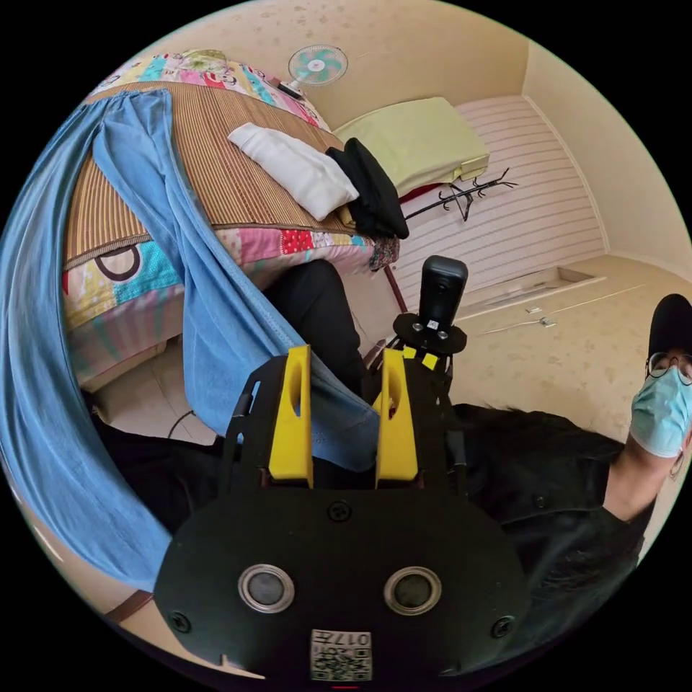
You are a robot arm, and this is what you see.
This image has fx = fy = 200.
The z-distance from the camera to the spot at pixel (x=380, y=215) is 74.5 cm.
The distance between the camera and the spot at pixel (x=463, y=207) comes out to 192.3 cm.
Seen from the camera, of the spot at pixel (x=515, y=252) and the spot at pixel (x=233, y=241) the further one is the spot at pixel (x=515, y=252).
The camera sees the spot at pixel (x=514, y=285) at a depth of 211.5 cm.
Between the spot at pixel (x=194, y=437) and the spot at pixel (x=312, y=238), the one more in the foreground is the spot at pixel (x=312, y=238).
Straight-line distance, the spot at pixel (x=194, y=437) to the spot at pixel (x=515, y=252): 355.4 cm.
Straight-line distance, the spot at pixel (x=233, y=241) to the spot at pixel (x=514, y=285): 309.8 cm.
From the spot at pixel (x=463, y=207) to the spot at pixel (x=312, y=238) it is 250.5 cm.
